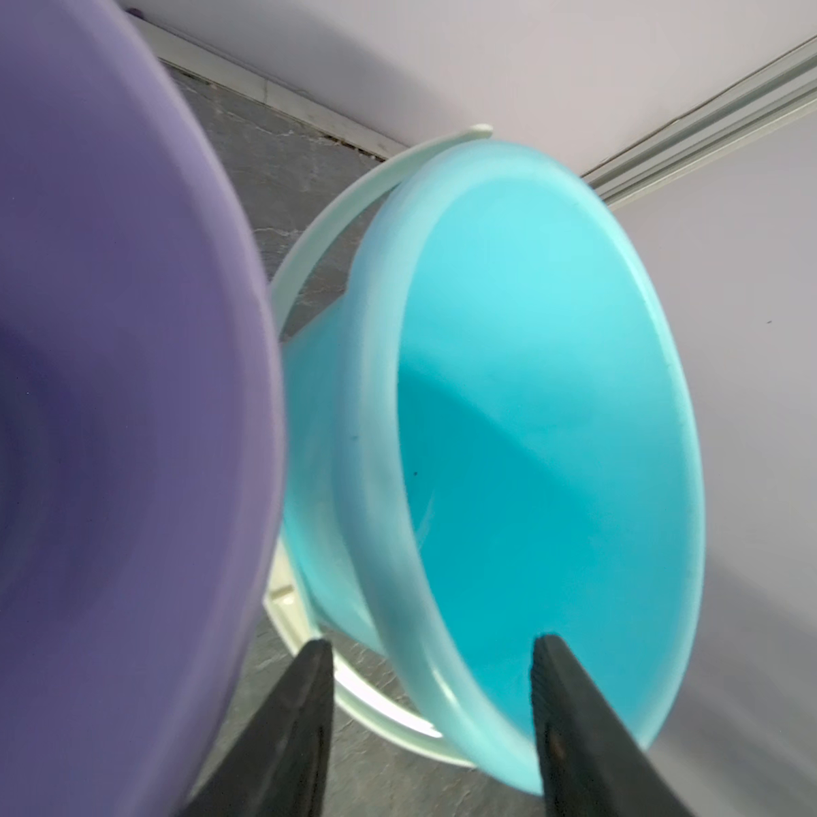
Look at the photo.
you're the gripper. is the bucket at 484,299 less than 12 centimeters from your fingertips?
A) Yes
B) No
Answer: B) No
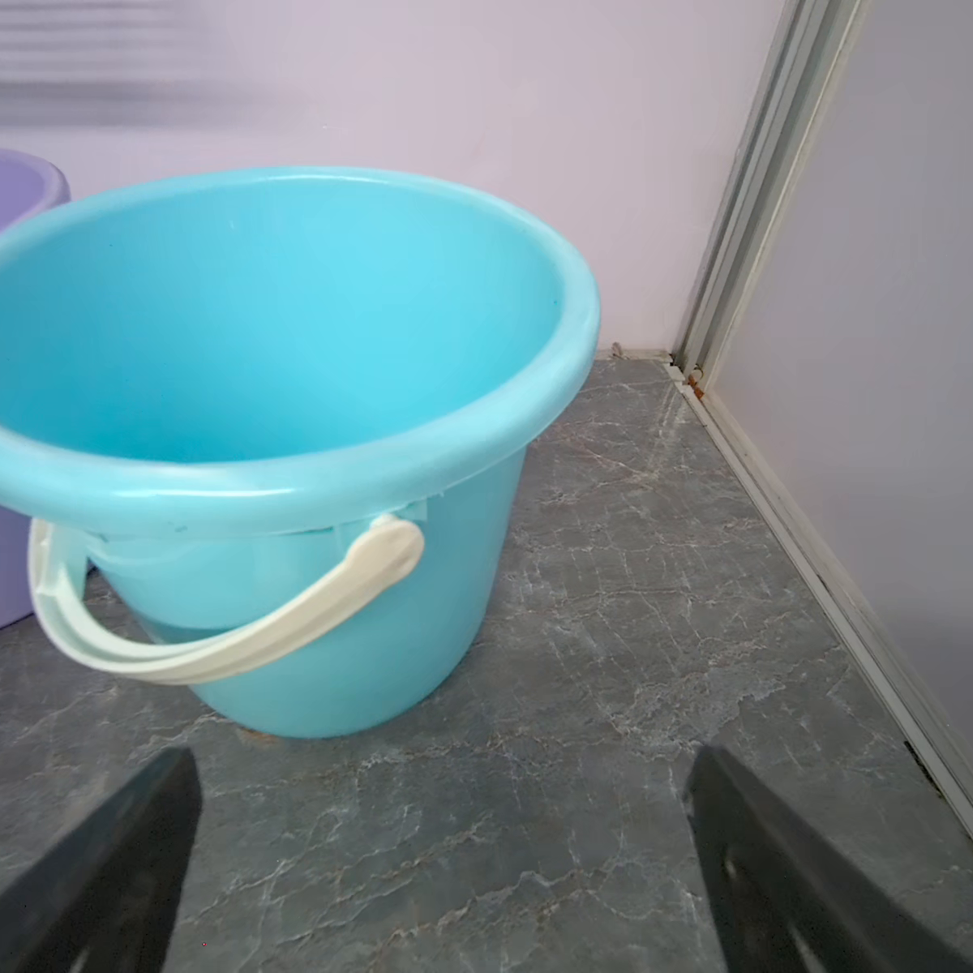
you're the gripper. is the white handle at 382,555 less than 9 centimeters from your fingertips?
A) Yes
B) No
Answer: A) Yes
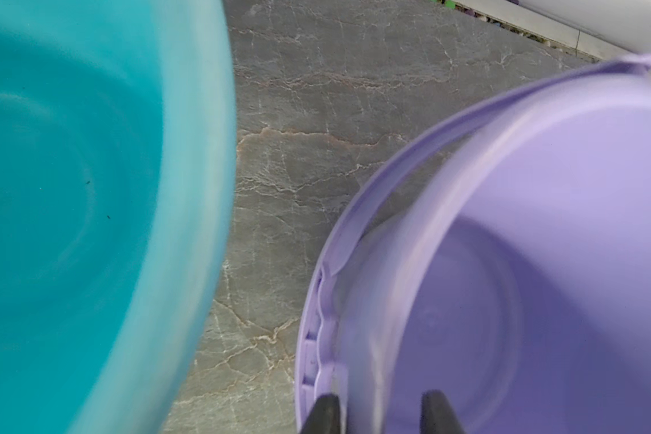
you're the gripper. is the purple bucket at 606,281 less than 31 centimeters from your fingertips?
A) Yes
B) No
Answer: A) Yes
